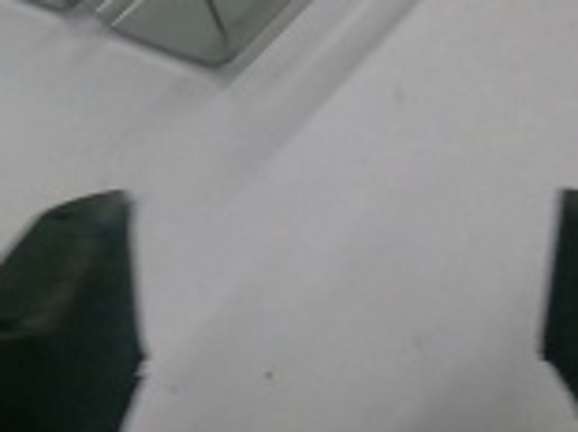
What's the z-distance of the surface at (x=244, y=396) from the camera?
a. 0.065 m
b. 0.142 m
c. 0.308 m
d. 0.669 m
b. 0.142 m
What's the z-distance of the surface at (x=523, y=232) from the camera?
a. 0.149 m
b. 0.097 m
a. 0.149 m
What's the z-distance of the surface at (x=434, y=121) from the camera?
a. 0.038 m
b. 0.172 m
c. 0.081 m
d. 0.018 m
b. 0.172 m
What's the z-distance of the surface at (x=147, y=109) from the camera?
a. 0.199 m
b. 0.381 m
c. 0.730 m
a. 0.199 m
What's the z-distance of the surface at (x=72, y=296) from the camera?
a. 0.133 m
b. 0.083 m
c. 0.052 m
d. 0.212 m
b. 0.083 m
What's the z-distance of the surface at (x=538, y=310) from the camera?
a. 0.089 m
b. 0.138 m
b. 0.138 m
